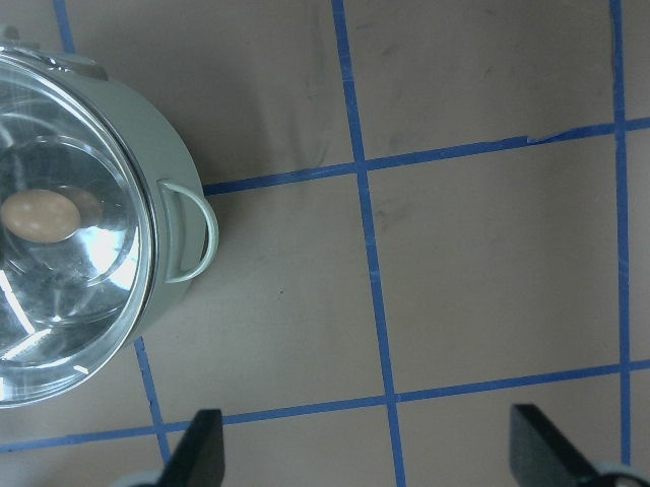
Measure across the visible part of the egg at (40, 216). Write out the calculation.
Physical size ≈ 4.3 cm
Edge pixels: (40, 190), (40, 242)
Size in pixels = 242 − 190 = 52 px
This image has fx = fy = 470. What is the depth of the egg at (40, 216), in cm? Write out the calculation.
Depth = focal length × physical size ÷ size in pixels = 470 × 4.3 ÷ 52 = 38.9 cm
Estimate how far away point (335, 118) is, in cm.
42.4
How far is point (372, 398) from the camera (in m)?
0.479
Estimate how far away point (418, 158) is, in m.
0.430
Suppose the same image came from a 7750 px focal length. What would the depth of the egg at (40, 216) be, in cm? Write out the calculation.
Depth = focal length × physical size ÷ size in pixels = 7750 × 4.3 ÷ 52 = 640.9 cm
